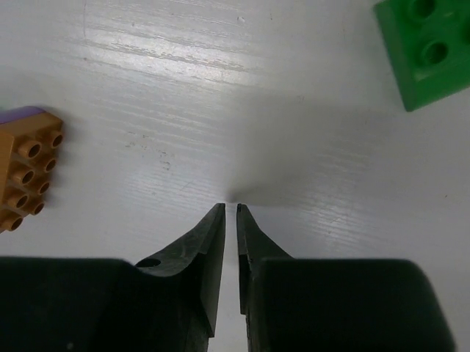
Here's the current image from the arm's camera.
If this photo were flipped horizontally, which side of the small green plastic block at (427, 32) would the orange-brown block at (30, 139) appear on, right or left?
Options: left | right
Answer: right
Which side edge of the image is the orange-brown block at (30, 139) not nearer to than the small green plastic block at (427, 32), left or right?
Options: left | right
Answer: right
